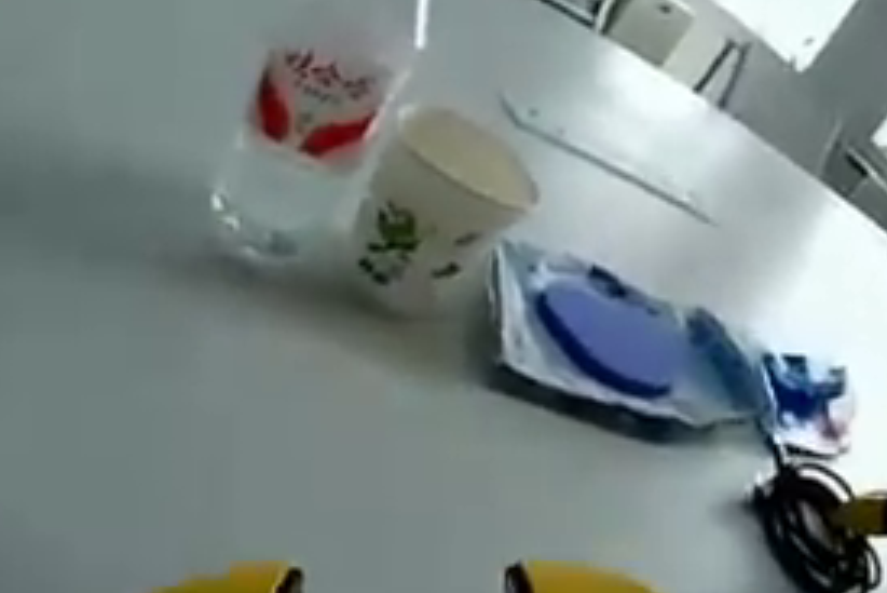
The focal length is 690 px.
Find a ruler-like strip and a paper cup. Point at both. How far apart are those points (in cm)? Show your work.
Ruler-like strip: at (616, 144), depth ≈ 69.8 cm
Paper cup: at (438, 205), depth ≈ 28.0 cm
Gap across the image ≈ 23.8 cm
Depth gap = 69.8 - 28.0 = 41.8 cm
Straight-line distance = √(gap across the image² + depth gap²) = √(23.8² + 41.8²) = 48.1 cm
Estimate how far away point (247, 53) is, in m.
0.447
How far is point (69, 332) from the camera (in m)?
0.227
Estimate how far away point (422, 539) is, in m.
0.238
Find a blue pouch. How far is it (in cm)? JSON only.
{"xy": [610, 335], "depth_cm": 38.2}
